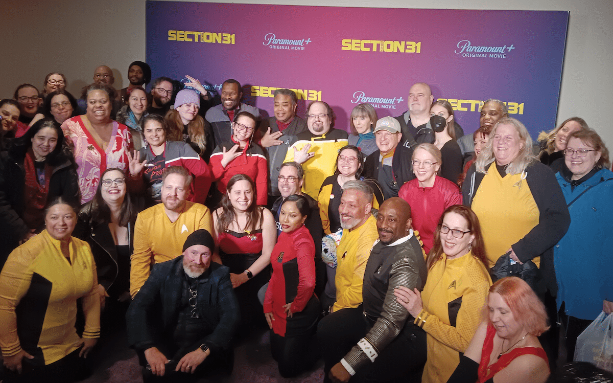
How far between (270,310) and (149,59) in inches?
150

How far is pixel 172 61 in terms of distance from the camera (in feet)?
18.4

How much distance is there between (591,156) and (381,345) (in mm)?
1776

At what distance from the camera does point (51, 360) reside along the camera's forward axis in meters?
2.90

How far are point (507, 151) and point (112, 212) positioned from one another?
2.82m

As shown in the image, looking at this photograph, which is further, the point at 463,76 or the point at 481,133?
the point at 463,76

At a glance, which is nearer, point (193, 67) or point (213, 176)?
point (213, 176)

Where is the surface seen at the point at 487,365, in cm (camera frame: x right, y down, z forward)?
(85, 82, 216)

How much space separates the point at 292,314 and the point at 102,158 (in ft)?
6.51

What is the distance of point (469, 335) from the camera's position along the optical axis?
92.6 inches

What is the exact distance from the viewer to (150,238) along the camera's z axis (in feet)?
11.0

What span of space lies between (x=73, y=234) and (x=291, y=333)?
1677mm

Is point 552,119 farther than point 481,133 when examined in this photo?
Yes

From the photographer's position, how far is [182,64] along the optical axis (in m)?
5.60

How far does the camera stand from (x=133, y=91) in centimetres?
427

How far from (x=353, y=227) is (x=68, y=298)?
191cm

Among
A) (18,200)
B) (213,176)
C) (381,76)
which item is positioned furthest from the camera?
(381,76)

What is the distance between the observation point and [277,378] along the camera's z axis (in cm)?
308

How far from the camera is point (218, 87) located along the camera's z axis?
5527 mm

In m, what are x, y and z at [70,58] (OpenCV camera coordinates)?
(-3.04, -1.72, 5.94)

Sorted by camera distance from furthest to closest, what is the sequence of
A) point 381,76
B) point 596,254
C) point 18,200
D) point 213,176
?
point 381,76 > point 213,176 > point 18,200 > point 596,254

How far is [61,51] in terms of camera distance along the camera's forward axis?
5930mm

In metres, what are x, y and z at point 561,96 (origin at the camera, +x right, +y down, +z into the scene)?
(2.59, -0.96, 4.66)
